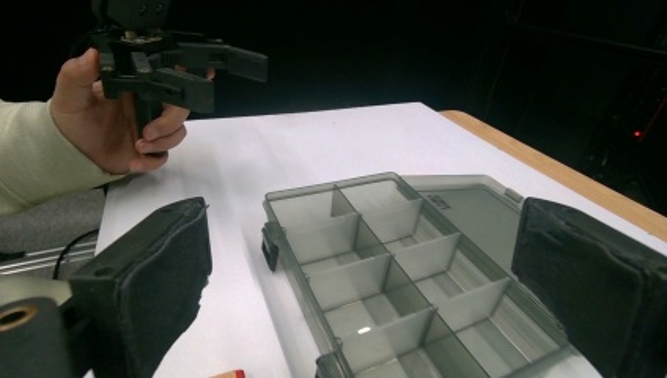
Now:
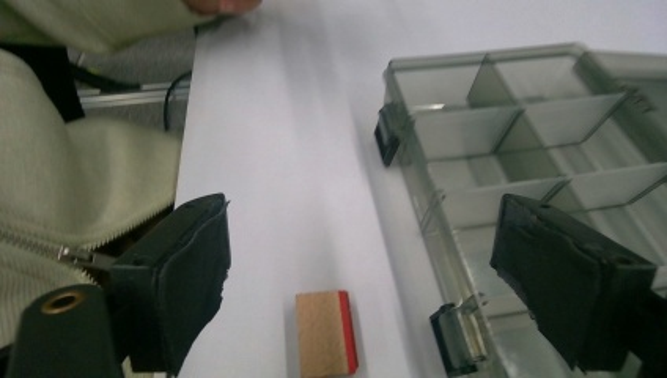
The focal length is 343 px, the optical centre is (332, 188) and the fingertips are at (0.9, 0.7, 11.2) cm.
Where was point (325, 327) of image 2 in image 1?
out of view
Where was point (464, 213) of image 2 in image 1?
[330, 292]
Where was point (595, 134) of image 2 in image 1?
[419, 227]
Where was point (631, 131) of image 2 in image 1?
[433, 220]
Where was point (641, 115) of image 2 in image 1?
[435, 210]
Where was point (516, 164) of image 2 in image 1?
[368, 254]
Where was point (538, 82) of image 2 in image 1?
[378, 198]
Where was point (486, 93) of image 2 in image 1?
[341, 209]
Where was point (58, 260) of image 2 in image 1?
out of view
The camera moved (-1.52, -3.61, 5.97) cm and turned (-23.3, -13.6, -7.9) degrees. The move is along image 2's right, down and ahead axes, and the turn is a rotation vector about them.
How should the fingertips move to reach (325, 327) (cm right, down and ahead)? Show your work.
Same point in image 1: out of view, so can't triangulate
Estimated depth ≈ 14.9 cm
Right of the camera = (x - centre x) · depth / focal length = (325 - 332) · 14.9 / 343 = -0.3 cm
Down from the camera = (y - centre y) · depth / focal length = (327 - 188) · 14.9 / 343 = 6.0 cm
From the fingertips = (right, down, depth) - fingertips = (-0.3, 6.0, 14.9) - (0.9, 0.7, 11.2) = (-1.2, 5.3, 3.7) cm
Would the fingertips close on that exact spot? no
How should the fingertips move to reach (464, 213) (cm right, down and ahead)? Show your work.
Same point in image 1: (330, 292)
Lens distortion: small
Corrected for the turn = (330, 292) rotated by (23.3, 13.6, 7.9) degrees = (408, 154)
Shift in y = 154 - 213 = -59 px
Pixels from centre = 154 - 188 = -34 px
Depth = (focal length · move down - pixels from centre · move ahead) / shift = (343 · (-3.61) - (-34) · 5.97) / (-59) = (-1238.23 - (-202.98)) / (-59) = -1035.25 / (-59) = 17.5 cm
Right of the camera = (x - centre x) · depth / focal length = (464 - 332) · 17.5 / 343 = 6.7 cm
Down from the camera = (y - centre y) · depth / focal length = (213 - 188) · 17.5 / 343 = 1.3 cm
From the fingertips = (right, down, depth) - fingertips = (6.7, 1.3, 17.5) - (0.9, 0.7, 11.2) = (5.8, 0.6, 6.3) cm
Would the fingertips close on that exact spot? no
